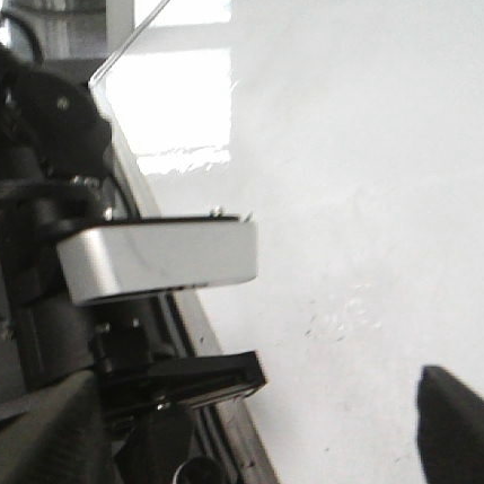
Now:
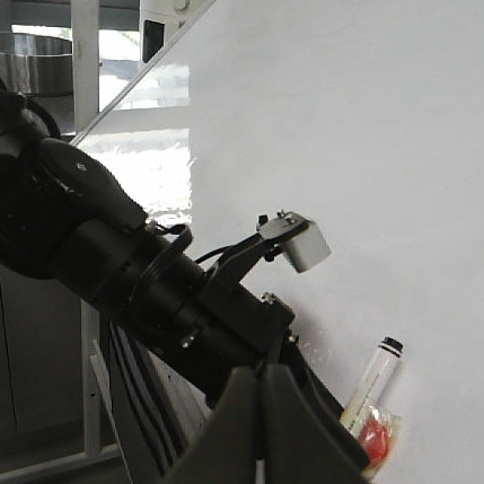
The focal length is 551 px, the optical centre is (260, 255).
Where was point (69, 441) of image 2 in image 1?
hidden
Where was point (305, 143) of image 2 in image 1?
[367, 65]
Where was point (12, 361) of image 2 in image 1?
hidden
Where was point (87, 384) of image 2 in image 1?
hidden
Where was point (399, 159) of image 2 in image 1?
out of view
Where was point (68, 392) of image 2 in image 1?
hidden
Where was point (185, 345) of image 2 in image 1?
moved
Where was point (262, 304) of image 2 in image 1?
moved
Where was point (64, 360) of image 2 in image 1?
hidden
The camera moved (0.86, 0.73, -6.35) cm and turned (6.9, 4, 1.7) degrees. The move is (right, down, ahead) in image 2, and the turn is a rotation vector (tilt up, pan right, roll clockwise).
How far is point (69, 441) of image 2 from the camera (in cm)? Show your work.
In image 1: hidden, so can't triangulate
Depth by eye ≈ 141.8 cm
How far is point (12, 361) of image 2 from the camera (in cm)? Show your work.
In image 1: hidden, so can't triangulate
Depth by eye ≈ 123.0 cm
